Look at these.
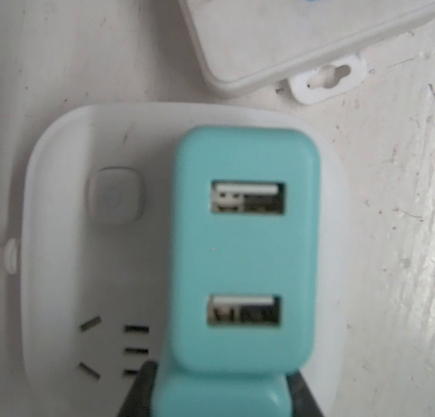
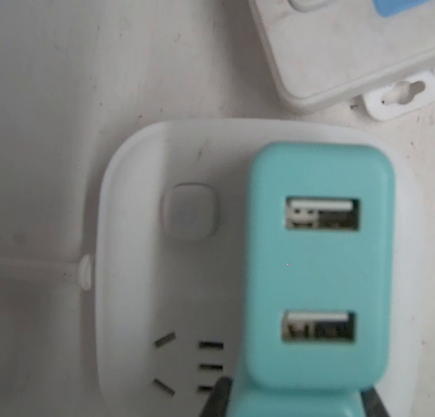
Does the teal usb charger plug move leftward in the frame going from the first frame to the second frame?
no
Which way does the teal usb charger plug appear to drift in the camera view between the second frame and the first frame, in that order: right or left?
left
